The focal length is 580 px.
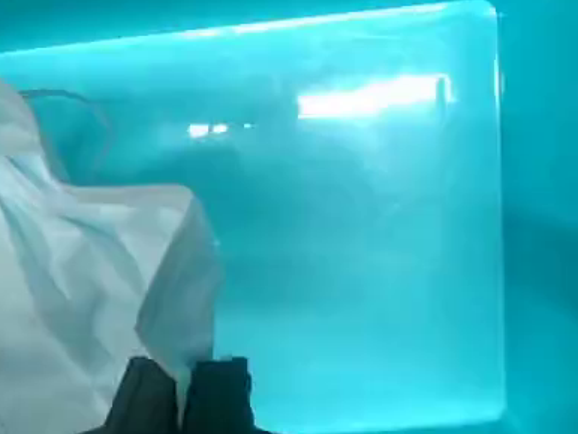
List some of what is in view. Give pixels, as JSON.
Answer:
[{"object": "used white mask", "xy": [63, 279]}]

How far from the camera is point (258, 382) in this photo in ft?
1.014

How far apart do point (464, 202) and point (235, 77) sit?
129mm

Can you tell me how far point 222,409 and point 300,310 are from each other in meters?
0.183

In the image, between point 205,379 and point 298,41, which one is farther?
point 298,41

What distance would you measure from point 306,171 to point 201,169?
0.171 feet

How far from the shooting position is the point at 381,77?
0.285 meters

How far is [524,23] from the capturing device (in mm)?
261

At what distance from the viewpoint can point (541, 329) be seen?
27.5 cm

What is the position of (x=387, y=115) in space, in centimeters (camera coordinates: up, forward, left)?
(4.9, 28.8, -4.7)

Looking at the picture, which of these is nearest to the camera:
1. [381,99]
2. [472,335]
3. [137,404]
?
[137,404]

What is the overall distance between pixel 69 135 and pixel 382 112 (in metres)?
0.155

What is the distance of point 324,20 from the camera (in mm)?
278

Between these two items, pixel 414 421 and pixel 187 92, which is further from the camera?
pixel 414 421

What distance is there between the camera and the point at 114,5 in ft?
0.745

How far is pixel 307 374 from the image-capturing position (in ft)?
1.017

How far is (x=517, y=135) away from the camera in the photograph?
0.278m

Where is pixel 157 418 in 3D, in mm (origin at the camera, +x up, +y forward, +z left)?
(-40, 113, 26)
